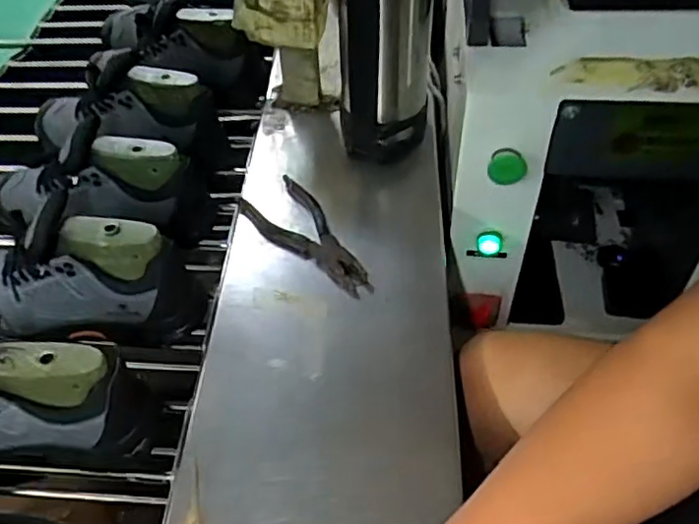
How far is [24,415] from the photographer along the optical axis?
20.58 inches

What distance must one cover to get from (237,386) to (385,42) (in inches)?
16.40

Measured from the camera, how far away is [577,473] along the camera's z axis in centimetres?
42.0

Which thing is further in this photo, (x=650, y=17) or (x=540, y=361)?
(x=650, y=17)

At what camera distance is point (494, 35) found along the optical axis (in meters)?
0.751

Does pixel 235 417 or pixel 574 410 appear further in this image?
pixel 235 417

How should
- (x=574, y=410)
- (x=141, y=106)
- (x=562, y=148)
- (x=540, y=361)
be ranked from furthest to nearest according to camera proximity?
(x=141, y=106), (x=562, y=148), (x=540, y=361), (x=574, y=410)

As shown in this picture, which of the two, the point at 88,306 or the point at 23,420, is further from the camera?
the point at 88,306

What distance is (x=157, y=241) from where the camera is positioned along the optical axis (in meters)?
0.604

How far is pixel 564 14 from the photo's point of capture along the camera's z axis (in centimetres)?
77.2

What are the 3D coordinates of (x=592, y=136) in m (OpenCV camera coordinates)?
(0.251, -0.131, 0.670)

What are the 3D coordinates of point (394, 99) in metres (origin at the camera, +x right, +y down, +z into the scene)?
(0.054, -0.199, 0.774)

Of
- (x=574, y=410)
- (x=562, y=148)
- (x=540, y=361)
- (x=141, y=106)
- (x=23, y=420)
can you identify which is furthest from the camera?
(x=141, y=106)

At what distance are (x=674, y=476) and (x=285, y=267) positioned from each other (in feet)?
1.349

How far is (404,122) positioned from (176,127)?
0.295 m

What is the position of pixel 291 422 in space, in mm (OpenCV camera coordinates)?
(-52, 144, 575)

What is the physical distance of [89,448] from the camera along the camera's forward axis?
55.9 centimetres

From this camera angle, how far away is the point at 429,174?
876mm

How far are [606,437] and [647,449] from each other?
0.023 m

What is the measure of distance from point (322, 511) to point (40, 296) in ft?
1.181

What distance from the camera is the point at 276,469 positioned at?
1.801ft

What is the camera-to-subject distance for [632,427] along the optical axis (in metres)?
0.408

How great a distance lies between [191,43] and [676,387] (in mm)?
784
